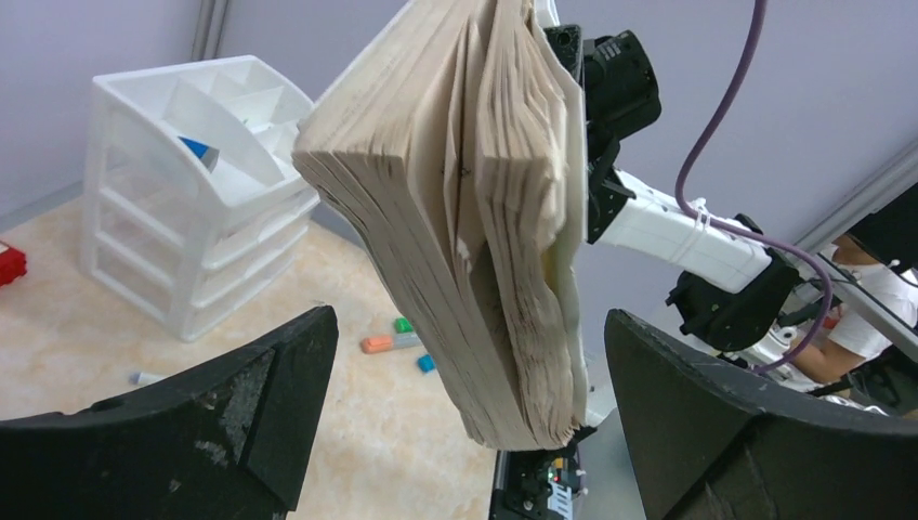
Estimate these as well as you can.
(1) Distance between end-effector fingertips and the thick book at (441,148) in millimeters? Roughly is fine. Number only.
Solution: 59
